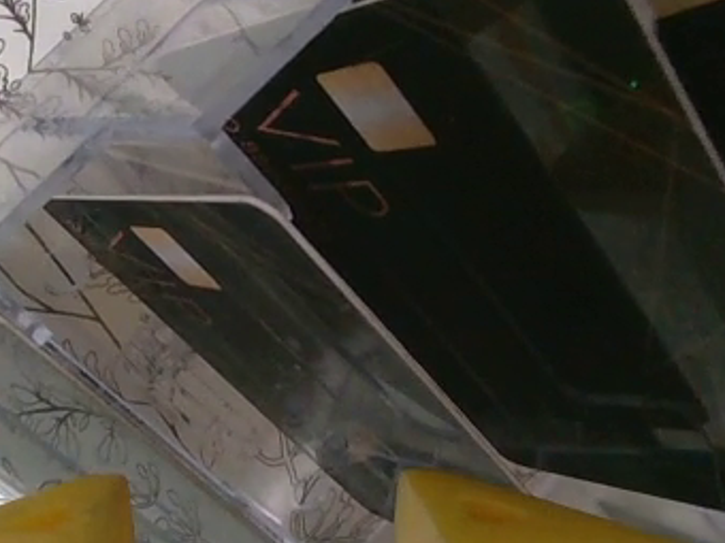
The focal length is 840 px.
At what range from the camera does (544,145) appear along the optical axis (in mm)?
74

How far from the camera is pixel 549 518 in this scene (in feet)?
0.27

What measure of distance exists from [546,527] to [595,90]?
39 millimetres

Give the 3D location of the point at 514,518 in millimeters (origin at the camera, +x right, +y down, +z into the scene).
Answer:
(14, 23, 82)

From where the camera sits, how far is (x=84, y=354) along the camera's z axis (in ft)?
0.48

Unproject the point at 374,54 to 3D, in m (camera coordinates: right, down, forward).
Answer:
(0.001, -0.019, 0.074)

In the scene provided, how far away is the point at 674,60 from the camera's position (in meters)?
0.07

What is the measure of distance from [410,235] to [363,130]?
0.01 meters

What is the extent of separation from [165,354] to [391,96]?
9.2 cm

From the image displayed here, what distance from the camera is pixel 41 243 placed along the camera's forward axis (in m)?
0.14

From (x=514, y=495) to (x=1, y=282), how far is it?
9.1 cm

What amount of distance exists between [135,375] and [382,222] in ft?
0.25

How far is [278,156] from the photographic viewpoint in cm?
9.1

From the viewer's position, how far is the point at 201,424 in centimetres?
16.2

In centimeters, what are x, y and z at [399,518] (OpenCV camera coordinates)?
(0.4, 2.7, 9.6)

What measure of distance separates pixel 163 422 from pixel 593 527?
0.10 metres

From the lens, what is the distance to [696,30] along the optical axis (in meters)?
0.07

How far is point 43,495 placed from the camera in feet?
0.27
